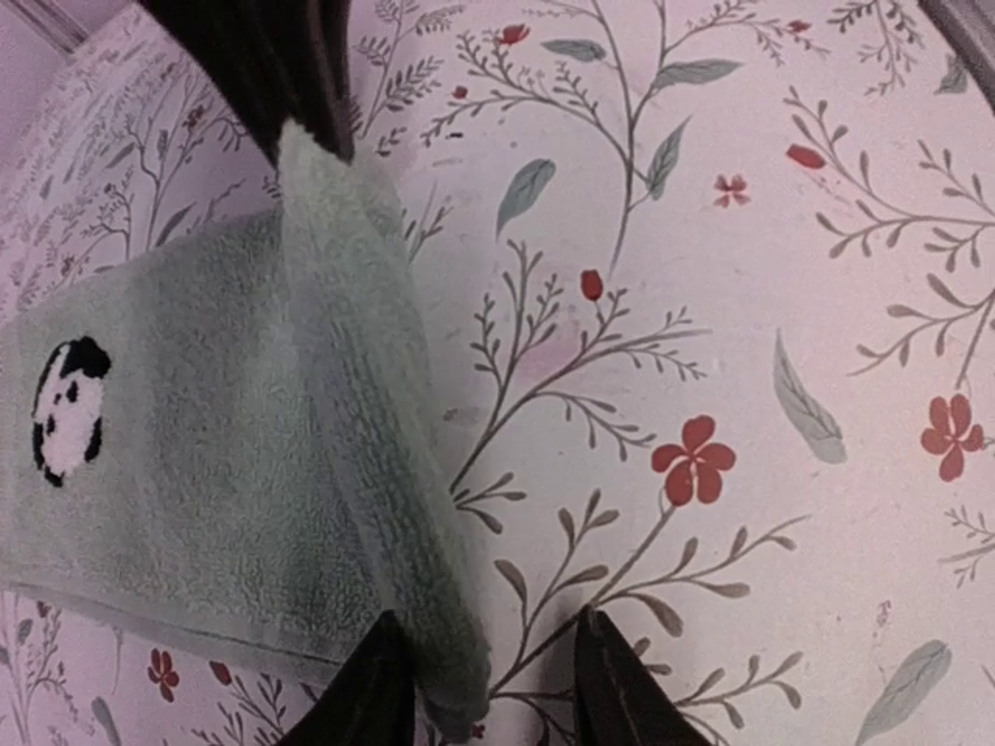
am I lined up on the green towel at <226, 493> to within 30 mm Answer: no
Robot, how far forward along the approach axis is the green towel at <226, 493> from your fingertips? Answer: 4.3 cm
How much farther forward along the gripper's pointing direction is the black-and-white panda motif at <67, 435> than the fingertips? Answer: 7.4 cm
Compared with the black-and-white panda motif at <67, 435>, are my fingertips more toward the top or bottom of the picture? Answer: bottom
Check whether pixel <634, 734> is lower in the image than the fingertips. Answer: yes
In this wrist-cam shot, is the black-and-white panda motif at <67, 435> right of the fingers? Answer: no
